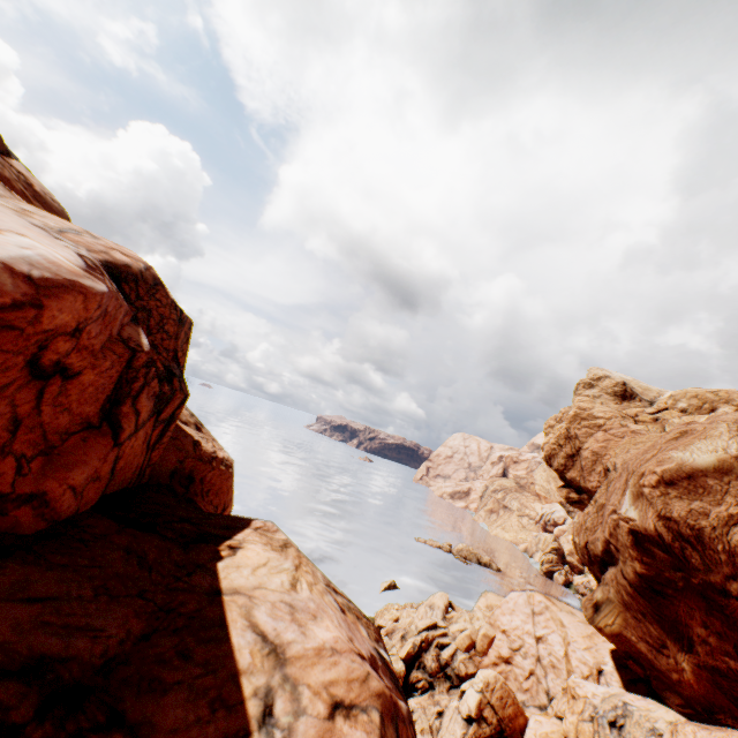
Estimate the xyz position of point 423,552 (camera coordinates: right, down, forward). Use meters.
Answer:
(10.21, 34.30, 68.81)

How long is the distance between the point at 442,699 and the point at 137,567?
30.6m

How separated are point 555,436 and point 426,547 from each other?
3301cm

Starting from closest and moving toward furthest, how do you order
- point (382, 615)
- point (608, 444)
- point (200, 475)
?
point (200, 475) → point (382, 615) → point (608, 444)

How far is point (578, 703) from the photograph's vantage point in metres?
22.8

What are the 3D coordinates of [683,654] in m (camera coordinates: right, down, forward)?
(15.74, 14.30, 18.48)

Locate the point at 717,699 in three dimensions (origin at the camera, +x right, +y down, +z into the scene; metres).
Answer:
(16.75, 15.86, 17.72)

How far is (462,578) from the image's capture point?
62.1m

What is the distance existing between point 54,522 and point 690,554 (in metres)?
24.3

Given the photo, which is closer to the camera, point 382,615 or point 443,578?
point 382,615

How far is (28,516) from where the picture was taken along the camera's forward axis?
771 centimetres

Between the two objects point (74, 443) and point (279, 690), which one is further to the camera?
point (74, 443)

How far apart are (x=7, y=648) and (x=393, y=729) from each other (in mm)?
7129

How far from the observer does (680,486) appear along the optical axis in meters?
17.9

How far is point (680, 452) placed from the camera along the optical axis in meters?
18.3

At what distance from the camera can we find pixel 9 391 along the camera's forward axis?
7246 mm

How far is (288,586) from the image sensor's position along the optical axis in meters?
9.73

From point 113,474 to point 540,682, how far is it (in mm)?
33379

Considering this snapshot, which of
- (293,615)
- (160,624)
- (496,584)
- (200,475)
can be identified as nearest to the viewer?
(160,624)

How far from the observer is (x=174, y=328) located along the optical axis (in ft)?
48.4

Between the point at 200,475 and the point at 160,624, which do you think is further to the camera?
the point at 200,475

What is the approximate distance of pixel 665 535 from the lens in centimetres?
1788

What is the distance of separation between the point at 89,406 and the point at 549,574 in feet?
302
